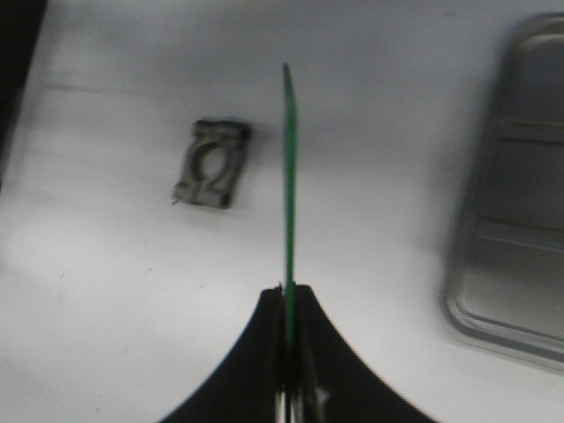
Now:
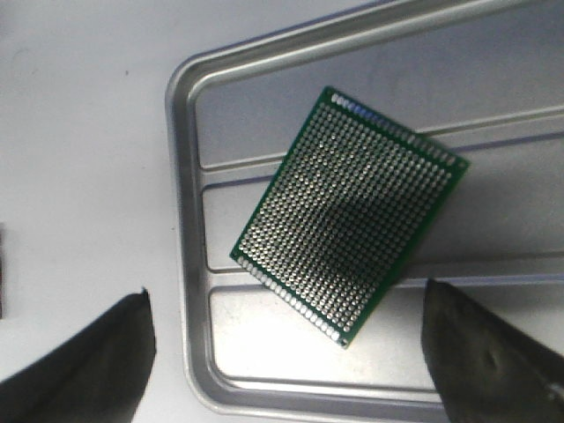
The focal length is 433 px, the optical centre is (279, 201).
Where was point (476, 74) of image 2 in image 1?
out of view
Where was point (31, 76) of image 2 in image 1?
out of view
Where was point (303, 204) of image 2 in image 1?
out of view
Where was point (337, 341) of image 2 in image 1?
out of view
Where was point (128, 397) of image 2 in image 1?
on the gripper
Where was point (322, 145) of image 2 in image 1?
out of view
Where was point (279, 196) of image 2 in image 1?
out of view
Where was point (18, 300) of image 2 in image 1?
[251, 195]
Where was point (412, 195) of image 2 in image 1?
out of view
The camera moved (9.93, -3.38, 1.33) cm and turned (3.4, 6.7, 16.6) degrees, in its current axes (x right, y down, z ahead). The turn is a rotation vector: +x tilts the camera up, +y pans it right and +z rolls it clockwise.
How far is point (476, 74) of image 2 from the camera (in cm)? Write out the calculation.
In image 1: out of view, so can't triangulate
Depth ≈ 15.0 cm
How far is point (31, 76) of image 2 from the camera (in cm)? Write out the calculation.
In image 1: out of view, so can't triangulate
Depth ≈ 24.5 cm
